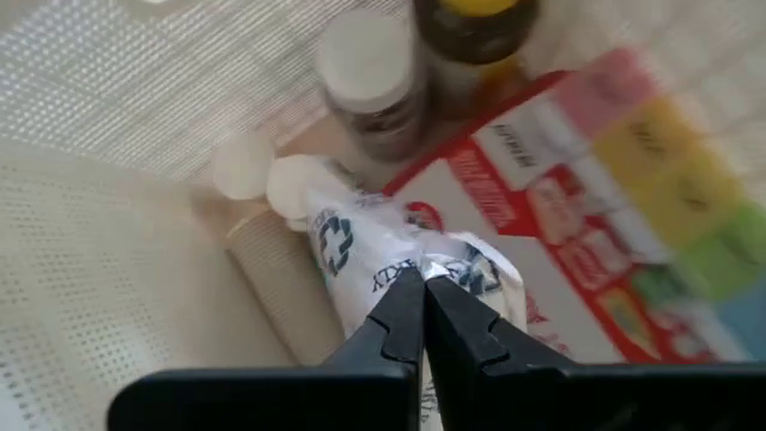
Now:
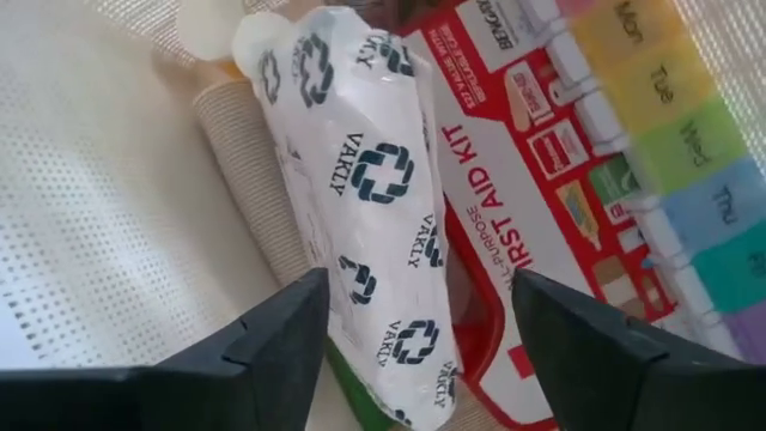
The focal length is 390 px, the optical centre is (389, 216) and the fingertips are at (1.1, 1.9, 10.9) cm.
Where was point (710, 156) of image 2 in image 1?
[755, 259]
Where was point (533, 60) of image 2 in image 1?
[555, 175]
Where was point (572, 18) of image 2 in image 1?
[590, 141]
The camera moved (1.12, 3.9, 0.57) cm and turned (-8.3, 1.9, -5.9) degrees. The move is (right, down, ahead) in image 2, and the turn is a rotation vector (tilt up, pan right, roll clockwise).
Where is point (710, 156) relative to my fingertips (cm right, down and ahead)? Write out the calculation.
In image 1: (755, 259)
Lens distortion: small
Without the rotation = (755, 259) rotated by (8.3, -1.9, 5.9) degrees = (724, 237)
Disparity in y = 237 - 156 = 81 px
Pixels from centre = 237 - 216 = 21 px
Depth = (focal length * move down - pixels from centre * move ahead) / disparity = (390 * 3.9 - 21 * 0.57) / 81 = (1521 - 11.97) / 81 = 1509.03 / 81 = 18.6 cm
Right of the camera ~ 15.5 cm
Down from the camera ~ -2.9 cm
From the fingertips = (right, down, depth) - fingertips = (15.5, -2.9, 18.6) - (1.1, 1.9, 10.9) = (14.4, -4.8, 7.7) cm
Between the fingers? no
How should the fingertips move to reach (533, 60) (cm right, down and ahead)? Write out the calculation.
In image 1: (555, 175)
Lens distortion: small
Without the rotation = (555, 175) rotated by (8.3, -1.9, 5.9) degrees = (550, 135)
Disparity in y = 135 - 60 = 75 px
Pixels from centre = 135 - 216 = -81 px
Depth = (focal length * move down - pixels from centre * move ahead) / disparity = (390 * 3.9 - (-81) * 0.57) / 75 = (1521 - (-46.17)) / 75 = 1567.17 / 75 = 20.9 cm
Right of the camera = (x - centre x) * depth / focal length = (533 - 389) * 20.9 / 390 = 7.7 cm
Down from the camera = (y - centre y) * depth / focal length = (60 - 216) * 20.9 / 390 = -8.4 cm
From the fingertips = (right, down, depth) - fingertips = (7.7, -8.4, 20.9) - (1.1, 1.9, 10.9) = (6.6, -10.3, 10.0) cm
Between the fingers? no
